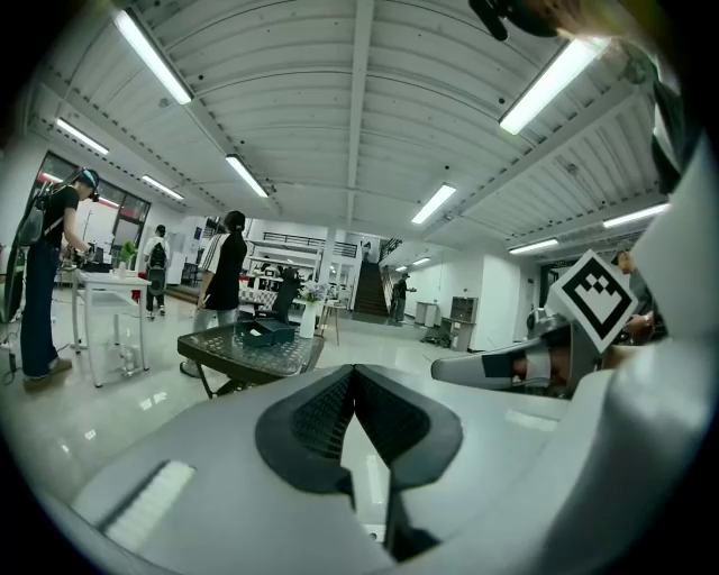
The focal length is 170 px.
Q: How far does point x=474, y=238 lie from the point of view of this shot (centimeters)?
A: That's 382.3 cm.
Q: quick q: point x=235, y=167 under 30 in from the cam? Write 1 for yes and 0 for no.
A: 0
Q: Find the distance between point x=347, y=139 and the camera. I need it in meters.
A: Maybe 1.762 m.
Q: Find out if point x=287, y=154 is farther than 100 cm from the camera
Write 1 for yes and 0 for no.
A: 1
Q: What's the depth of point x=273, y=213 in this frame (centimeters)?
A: The camera is 418.2 cm from point x=273, y=213.
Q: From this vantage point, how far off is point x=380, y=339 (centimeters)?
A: 384.9 cm from the camera.
